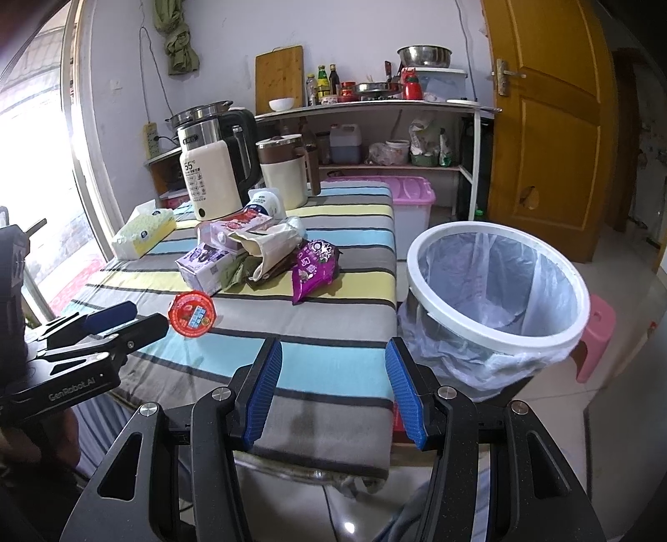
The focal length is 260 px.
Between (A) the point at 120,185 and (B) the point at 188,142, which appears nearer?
(B) the point at 188,142

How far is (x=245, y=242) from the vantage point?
0.258 meters

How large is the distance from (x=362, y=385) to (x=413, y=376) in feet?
0.308

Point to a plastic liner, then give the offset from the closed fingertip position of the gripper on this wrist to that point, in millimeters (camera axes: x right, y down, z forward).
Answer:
(496, 288), offset (275, -23, 235)

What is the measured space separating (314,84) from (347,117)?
281 millimetres

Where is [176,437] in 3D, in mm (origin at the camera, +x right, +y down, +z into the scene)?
(-51, 52, 61)

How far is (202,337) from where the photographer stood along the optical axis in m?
0.225

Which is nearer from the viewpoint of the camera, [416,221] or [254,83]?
[416,221]

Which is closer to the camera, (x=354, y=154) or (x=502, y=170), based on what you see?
(x=502, y=170)

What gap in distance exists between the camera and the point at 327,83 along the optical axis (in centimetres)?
108.5

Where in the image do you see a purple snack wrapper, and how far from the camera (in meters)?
(313,271), 0.250 meters

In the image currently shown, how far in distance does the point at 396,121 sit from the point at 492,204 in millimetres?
683

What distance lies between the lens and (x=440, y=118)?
3.504ft

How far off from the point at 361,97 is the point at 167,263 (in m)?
1.087

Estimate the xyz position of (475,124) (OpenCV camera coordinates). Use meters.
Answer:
(0.560, -0.607, 0.747)

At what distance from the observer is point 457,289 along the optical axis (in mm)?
370

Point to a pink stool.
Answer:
(596, 338)

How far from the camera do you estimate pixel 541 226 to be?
973 mm

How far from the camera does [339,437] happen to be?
0.464ft

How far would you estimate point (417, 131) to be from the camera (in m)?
0.993

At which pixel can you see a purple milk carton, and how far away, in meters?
[204, 267], 0.260 meters

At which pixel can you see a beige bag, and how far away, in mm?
(271, 246), 259 mm

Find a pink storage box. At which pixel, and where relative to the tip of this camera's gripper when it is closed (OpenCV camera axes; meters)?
(411, 204), offset (0.317, -0.336, 0.828)
